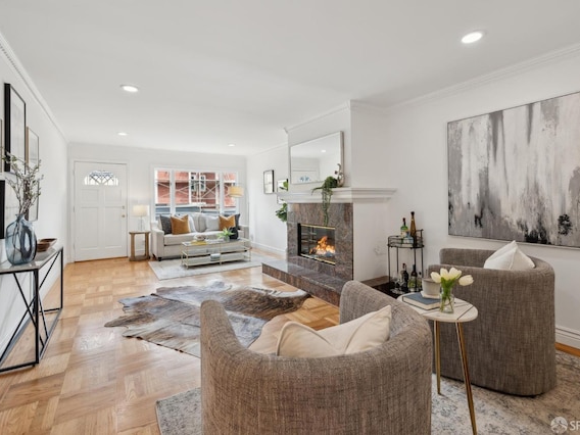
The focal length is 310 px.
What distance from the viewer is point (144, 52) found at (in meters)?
2.43

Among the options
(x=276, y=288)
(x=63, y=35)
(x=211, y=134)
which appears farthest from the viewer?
(x=211, y=134)

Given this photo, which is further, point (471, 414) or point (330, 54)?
point (330, 54)

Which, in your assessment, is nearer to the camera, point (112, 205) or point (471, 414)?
point (471, 414)

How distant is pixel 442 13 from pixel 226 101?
237cm

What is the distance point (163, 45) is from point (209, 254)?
12.8ft

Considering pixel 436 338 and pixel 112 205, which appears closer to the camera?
pixel 436 338

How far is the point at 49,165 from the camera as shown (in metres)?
4.17

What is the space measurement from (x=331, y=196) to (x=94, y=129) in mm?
3981

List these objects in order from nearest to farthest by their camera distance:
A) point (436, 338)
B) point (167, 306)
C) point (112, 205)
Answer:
point (436, 338)
point (167, 306)
point (112, 205)

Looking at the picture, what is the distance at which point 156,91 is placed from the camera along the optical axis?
10.8 ft

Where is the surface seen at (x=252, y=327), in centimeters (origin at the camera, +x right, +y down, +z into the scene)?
(-35, 104, 291)

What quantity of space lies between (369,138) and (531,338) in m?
2.65

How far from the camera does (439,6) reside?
186cm

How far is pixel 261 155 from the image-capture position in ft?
23.4

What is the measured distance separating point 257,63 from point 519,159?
2412 millimetres

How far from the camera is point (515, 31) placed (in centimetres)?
213

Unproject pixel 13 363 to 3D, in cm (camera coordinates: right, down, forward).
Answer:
(-202, 106, 228)

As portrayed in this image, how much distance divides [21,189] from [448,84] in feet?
13.5

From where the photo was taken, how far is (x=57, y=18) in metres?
2.00

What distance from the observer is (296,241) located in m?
4.70

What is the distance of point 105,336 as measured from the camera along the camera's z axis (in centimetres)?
273

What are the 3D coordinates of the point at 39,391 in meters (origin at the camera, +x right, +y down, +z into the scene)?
(-1.58, 1.10, 1.95)
